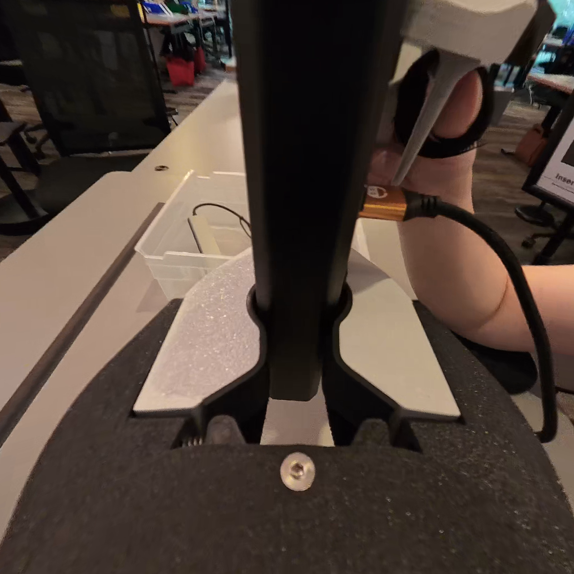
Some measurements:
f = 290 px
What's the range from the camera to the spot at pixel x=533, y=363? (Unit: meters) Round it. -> about 0.35m
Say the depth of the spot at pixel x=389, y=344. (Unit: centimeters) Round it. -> about 8cm
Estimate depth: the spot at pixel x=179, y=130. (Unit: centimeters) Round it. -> about 97cm
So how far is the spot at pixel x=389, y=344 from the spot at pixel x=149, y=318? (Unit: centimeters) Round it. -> about 38cm
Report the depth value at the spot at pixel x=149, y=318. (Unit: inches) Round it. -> about 16in
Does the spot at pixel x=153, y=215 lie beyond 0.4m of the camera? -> yes
